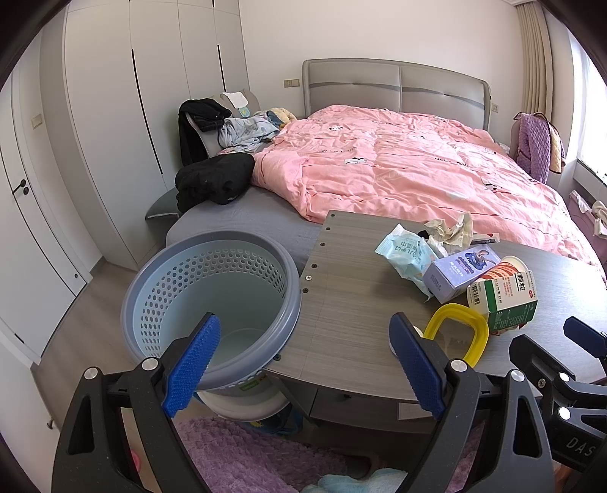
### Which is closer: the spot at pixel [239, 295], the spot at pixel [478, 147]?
The spot at pixel [239, 295]

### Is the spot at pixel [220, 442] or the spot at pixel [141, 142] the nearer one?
The spot at pixel [220, 442]

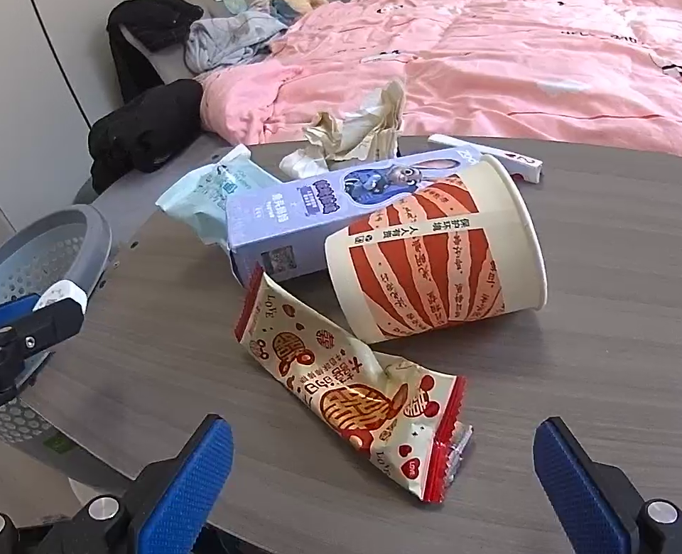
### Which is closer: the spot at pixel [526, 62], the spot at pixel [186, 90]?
The spot at pixel [526, 62]

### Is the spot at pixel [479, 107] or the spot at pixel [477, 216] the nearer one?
The spot at pixel [477, 216]

